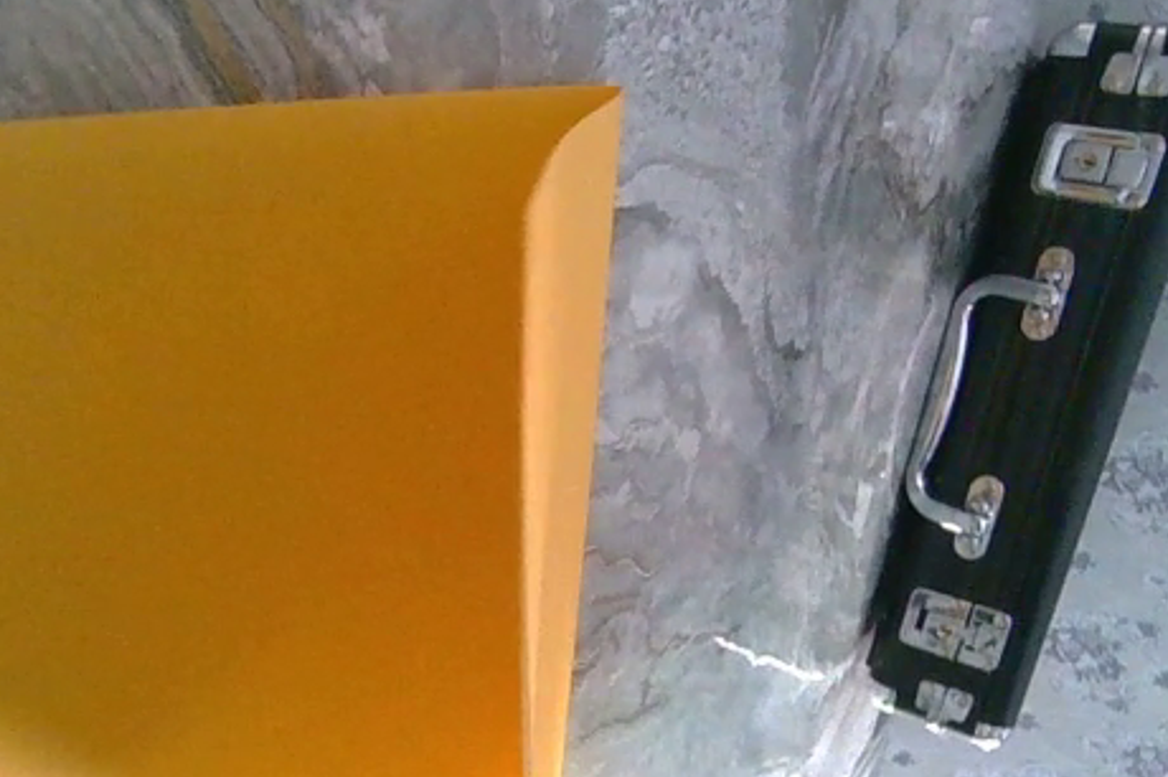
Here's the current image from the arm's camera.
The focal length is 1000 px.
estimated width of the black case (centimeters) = 7
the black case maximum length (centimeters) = 29
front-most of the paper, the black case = paper
